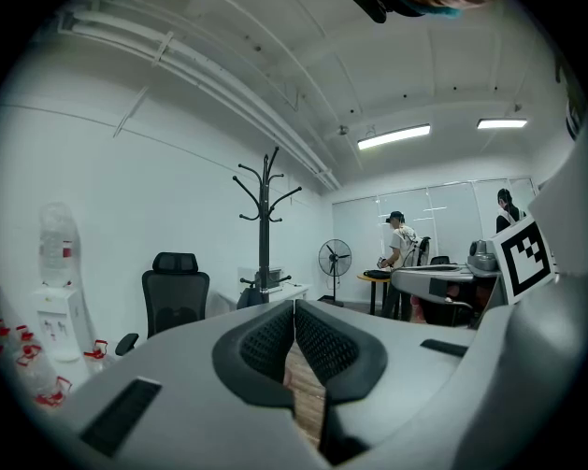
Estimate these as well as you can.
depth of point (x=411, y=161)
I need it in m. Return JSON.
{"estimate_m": 2.607}
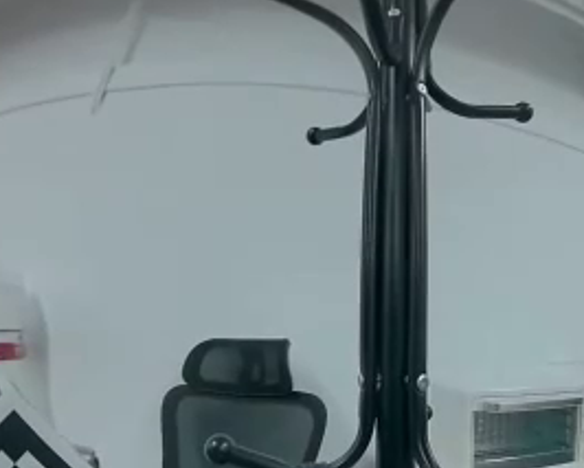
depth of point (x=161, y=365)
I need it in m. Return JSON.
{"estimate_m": 1.128}
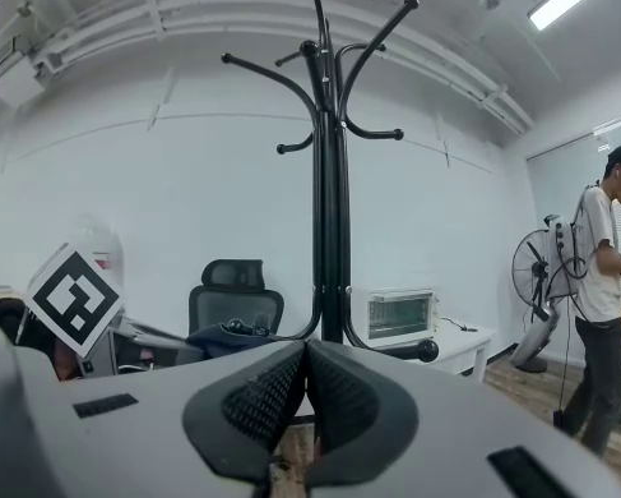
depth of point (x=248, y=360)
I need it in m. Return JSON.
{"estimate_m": 0.081}
